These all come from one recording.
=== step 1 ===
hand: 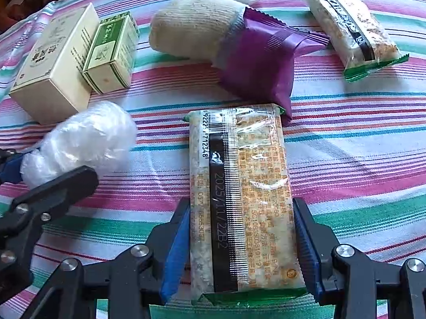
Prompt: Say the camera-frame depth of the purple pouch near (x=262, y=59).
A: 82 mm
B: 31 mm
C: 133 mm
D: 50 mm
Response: C: 133 mm

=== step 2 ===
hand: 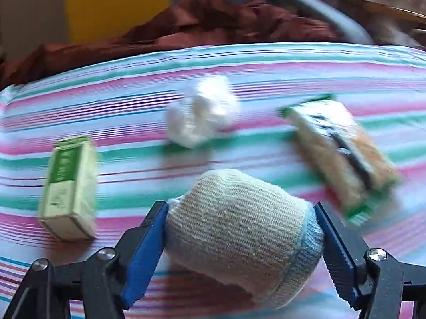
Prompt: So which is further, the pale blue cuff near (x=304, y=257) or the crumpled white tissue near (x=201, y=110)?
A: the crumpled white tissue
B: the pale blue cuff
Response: A: the crumpled white tissue

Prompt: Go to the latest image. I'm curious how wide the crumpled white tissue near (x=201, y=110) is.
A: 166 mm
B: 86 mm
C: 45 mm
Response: C: 45 mm

